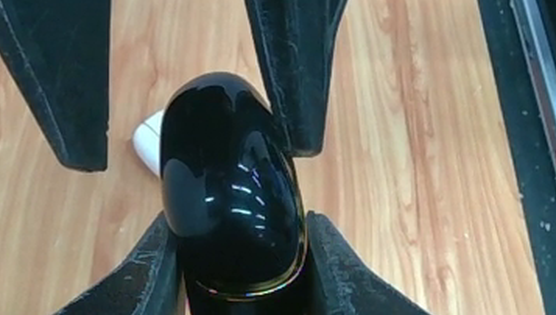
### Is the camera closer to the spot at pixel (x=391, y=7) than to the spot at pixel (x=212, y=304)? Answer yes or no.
No.

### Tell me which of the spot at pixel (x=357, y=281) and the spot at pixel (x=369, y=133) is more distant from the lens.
The spot at pixel (x=369, y=133).

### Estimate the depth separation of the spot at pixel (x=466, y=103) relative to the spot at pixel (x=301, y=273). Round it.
14 inches.

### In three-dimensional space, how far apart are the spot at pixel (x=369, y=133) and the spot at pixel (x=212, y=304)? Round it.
14 inches.

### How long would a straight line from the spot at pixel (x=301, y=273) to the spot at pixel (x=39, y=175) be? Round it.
14 inches.

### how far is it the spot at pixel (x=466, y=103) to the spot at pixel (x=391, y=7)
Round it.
4 inches.

